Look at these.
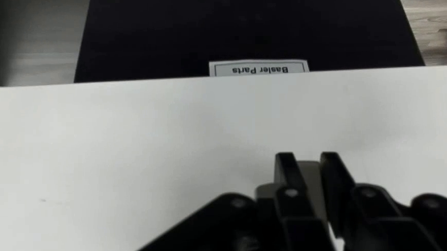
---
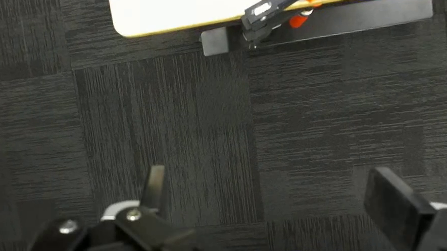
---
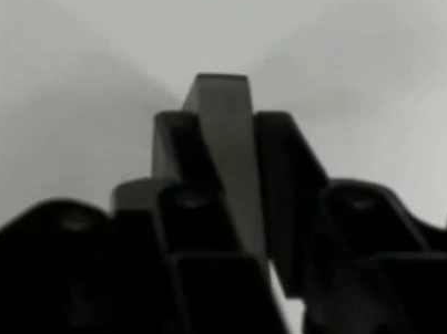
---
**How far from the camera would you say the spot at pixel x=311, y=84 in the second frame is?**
about 1264 millimetres

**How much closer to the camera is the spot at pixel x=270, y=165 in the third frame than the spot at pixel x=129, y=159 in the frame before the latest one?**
1178 millimetres

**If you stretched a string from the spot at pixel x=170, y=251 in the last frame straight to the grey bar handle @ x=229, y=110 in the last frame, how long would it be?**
about 61 millimetres

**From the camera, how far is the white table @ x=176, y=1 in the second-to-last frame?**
about 455 millimetres

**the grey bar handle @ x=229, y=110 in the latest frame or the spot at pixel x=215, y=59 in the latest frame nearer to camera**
the grey bar handle @ x=229, y=110 in the latest frame

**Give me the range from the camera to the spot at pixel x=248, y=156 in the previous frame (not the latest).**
about 1301 millimetres

